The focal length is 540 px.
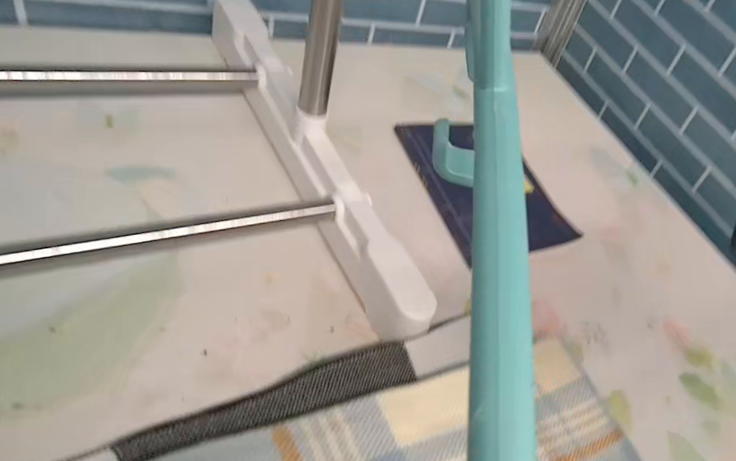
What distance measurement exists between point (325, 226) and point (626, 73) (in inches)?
21.13

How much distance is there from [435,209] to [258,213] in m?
0.162

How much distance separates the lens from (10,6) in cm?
56.8

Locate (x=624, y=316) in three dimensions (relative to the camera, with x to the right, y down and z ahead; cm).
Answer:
(24.8, 7.8, 47.8)

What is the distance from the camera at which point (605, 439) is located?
0.348 m

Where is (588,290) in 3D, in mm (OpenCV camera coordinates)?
(213, 55, 489)

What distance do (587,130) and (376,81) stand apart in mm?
290

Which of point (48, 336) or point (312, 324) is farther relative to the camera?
point (312, 324)

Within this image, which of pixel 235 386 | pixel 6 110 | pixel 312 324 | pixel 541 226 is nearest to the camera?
pixel 235 386

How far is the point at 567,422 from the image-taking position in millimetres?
352

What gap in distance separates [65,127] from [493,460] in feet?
1.544

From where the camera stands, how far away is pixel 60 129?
0.471 meters

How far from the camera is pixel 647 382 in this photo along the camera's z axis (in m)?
0.427

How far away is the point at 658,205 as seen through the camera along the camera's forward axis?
626 mm

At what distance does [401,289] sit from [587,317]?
7.76 inches

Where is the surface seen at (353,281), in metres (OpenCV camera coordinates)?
(-0.007, 0.039, 0.426)

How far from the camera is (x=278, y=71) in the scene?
523 millimetres

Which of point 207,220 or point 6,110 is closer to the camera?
point 207,220

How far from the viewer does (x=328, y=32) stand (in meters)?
0.431

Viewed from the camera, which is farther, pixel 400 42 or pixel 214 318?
pixel 400 42

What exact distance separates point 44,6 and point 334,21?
0.961 feet

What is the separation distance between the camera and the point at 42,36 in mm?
548

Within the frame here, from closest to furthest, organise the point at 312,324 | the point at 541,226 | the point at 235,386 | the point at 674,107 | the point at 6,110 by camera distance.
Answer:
the point at 235,386
the point at 312,324
the point at 6,110
the point at 541,226
the point at 674,107
